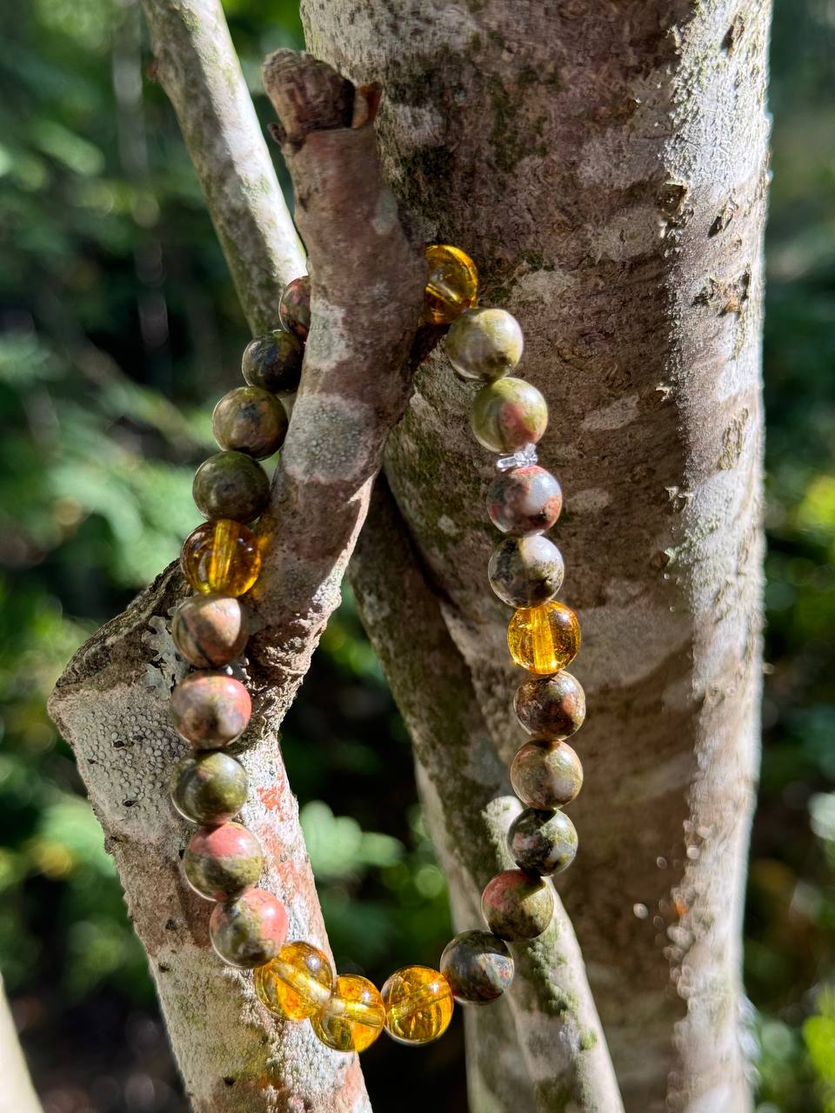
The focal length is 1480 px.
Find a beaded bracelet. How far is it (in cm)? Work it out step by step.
Position in the image: (226, 695)
Opposite edges: (349, 1050), (437, 243)
Size in the image = sqrt((437 - 349)^2 + (1050 - 243)^2) = 812 px
Actual size: about 8.1 cm
Depth = focal length * actual size / size in the image = 1480 * 8.1 / 812 = 14.8 cm
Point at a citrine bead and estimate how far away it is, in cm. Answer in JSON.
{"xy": [417, 1004], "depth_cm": 16.0}
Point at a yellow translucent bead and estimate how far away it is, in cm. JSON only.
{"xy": [295, 982], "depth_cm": 15.1}
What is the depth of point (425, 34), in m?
0.14
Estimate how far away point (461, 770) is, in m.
0.17
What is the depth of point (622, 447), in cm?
15.7
